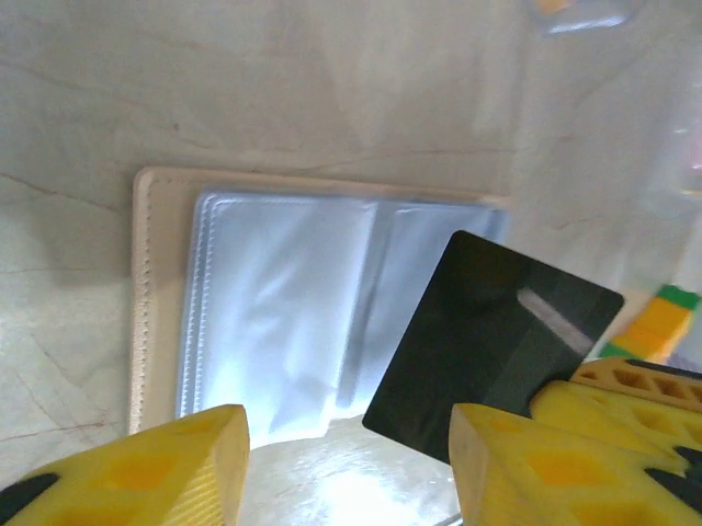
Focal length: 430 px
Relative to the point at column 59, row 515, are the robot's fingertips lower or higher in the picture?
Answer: Higher
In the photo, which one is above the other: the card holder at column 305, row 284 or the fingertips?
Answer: The card holder at column 305, row 284
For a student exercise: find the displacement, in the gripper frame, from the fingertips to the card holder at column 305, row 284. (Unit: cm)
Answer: Left by 1.4 centimeters, then up by 0.1 centimeters, then forward by 6.3 centimeters
